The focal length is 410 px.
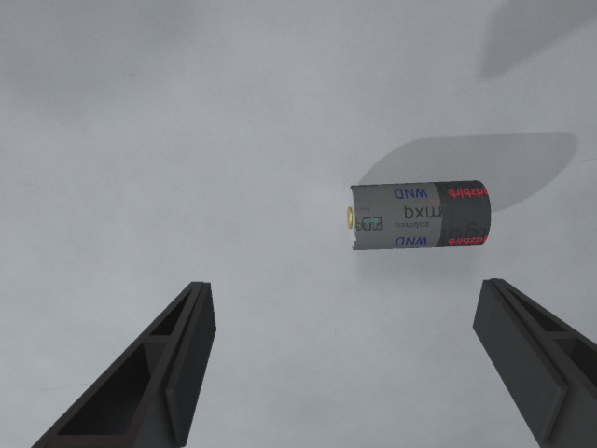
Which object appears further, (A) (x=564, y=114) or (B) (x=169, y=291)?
(B) (x=169, y=291)

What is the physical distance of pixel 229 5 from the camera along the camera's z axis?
14.7 cm

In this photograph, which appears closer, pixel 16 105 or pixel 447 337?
pixel 16 105

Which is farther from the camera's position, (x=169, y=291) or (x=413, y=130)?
(x=169, y=291)

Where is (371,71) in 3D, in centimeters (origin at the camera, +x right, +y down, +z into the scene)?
(2.8, -5.7, 15.5)

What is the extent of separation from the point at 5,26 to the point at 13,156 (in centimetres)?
5.0

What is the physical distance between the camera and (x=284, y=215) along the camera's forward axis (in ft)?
0.59

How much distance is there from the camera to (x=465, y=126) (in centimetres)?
16.3

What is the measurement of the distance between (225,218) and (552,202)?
0.461 ft

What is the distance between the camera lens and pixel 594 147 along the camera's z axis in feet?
0.54

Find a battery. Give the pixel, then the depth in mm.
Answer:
(418, 215), 152 mm

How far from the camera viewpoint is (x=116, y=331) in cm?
20.7

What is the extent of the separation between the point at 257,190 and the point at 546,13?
12.5 centimetres

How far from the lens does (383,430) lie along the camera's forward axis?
0.23 meters

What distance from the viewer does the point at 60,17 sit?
14.9 centimetres

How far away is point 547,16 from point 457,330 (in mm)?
139

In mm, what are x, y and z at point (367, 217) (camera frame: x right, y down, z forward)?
(26, -2, 153)

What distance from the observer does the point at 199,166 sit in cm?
17.2
